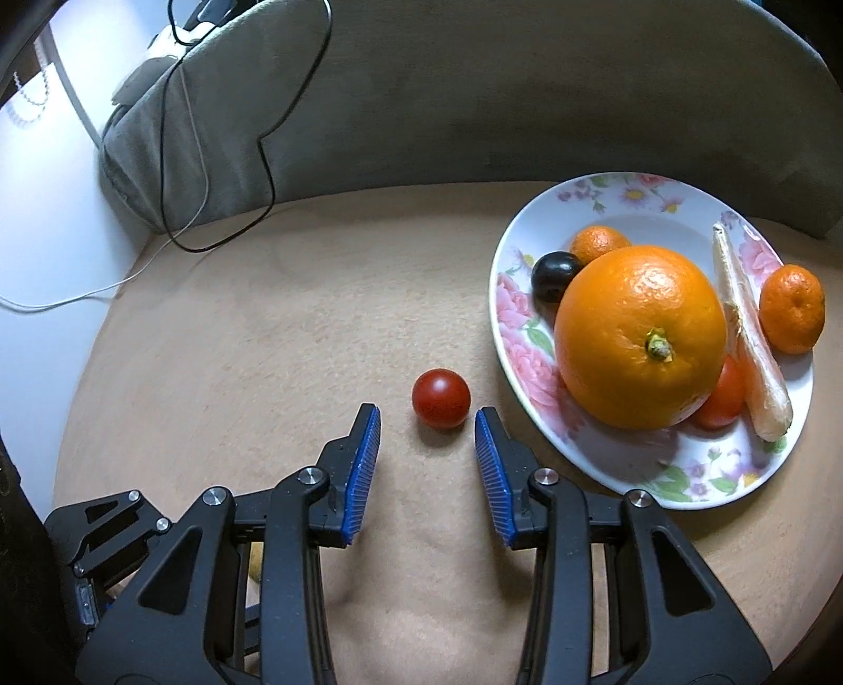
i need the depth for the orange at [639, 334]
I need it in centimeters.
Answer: I'd estimate 6.7 cm.
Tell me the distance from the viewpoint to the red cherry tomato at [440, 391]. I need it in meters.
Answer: It's 0.124 m away.
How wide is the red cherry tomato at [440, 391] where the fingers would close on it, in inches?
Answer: It measures about 0.9 in.
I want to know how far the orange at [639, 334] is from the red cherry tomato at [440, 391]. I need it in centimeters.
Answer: Estimated: 7.7 cm.
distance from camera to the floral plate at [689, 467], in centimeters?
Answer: 8.1 cm from the camera.
